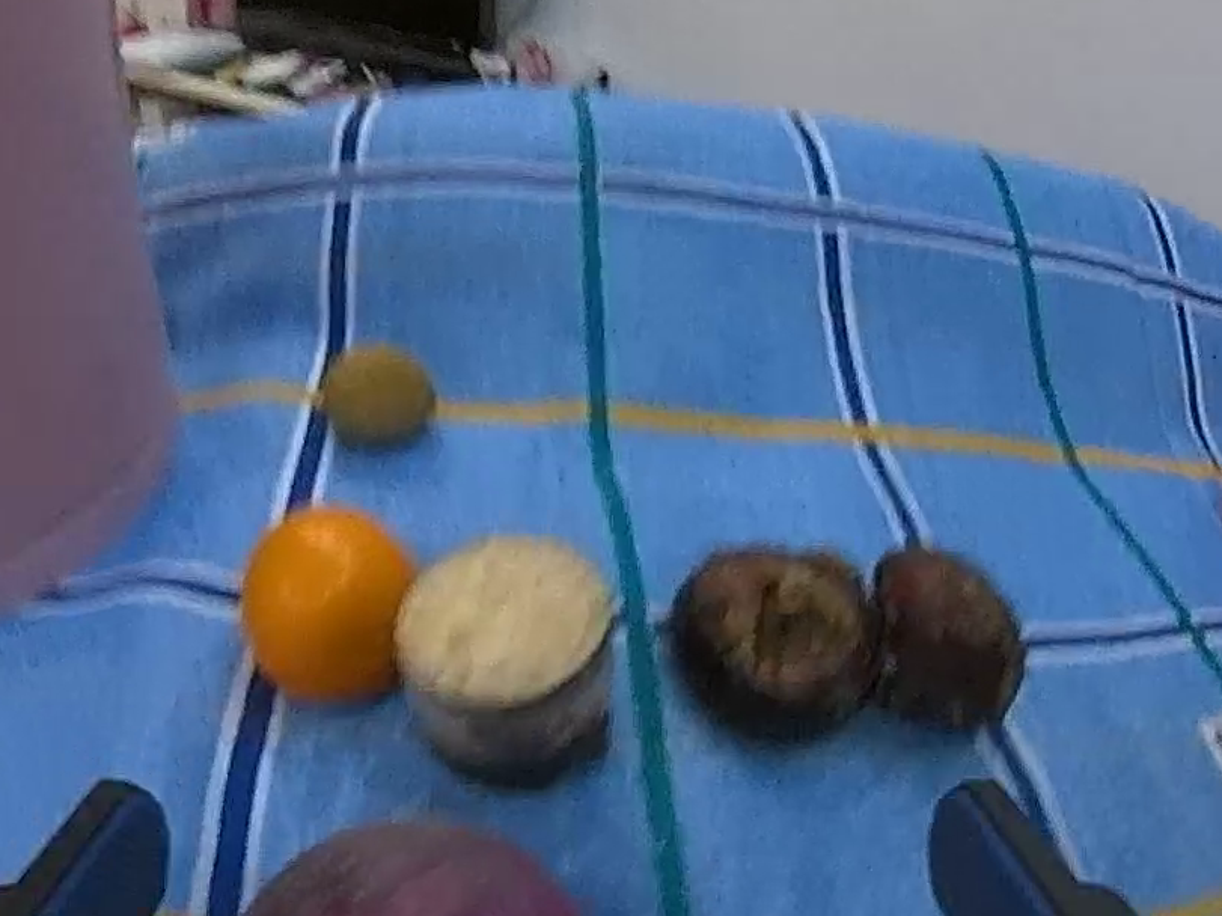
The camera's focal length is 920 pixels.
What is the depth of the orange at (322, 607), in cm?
17.1
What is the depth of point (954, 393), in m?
0.269
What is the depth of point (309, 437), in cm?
23.4
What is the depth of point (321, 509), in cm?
17.4
